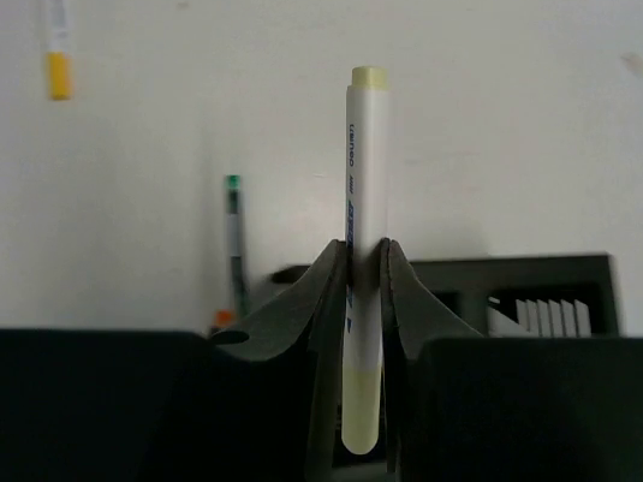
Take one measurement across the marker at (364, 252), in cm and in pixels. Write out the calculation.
Actual size ≈ 12.1 cm
Endpoints: (361, 453), (368, 68)
Size in pixels = √((368 − 361)² + (453 − 68)²) = 385 px
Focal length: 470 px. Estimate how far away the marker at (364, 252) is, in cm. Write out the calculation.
Distance = focal length × actual size ÷ size in pixels = 470 × 12.1 ÷ 385 = 14.8 cm
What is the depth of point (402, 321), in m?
0.085
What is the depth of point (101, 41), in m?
0.335
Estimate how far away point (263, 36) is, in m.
0.373
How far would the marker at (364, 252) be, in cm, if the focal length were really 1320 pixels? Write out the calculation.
Distance = focal length × actual size ÷ size in pixels = 1320 × 12.1 ÷ 385 = 41.5 cm
